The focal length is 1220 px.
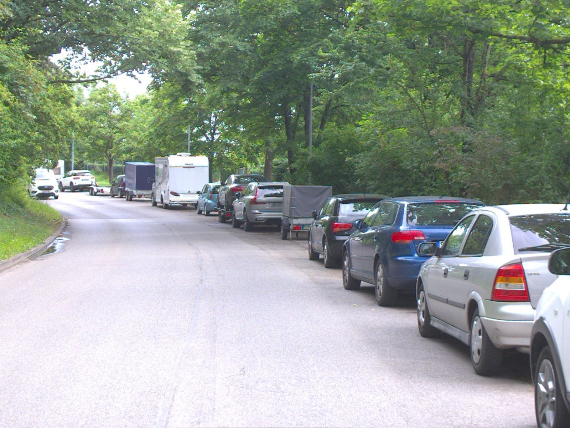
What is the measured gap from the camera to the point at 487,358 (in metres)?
10.1

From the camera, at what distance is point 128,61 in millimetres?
40295

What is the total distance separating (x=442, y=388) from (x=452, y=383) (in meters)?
0.34

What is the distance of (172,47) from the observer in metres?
38.5

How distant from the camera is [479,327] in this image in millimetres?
10327

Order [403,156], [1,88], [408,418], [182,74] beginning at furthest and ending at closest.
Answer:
1. [182,74]
2. [403,156]
3. [1,88]
4. [408,418]

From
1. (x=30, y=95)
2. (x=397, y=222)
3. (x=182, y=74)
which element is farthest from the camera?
(x=182, y=74)

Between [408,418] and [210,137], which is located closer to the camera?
[408,418]

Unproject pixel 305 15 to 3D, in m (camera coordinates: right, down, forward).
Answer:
(0.60, -5.74, 35.55)

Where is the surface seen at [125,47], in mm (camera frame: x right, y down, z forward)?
(-5357, -5547, 40956)

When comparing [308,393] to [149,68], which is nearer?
[308,393]

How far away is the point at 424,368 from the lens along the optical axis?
10.8 meters

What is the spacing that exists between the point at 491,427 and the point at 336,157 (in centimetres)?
3259

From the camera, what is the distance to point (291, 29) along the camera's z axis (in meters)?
38.5

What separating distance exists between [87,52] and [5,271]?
17947 mm

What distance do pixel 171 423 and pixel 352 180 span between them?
32.6 m

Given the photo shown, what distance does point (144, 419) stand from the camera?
327 inches

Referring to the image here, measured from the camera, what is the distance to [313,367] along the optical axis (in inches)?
418

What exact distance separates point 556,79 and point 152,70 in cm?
2333

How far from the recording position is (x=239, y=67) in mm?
44736

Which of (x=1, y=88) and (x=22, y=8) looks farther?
(x=22, y=8)

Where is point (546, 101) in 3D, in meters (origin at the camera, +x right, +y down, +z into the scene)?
(5.21, -2.23, 24.40)

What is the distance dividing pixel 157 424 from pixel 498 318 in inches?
122
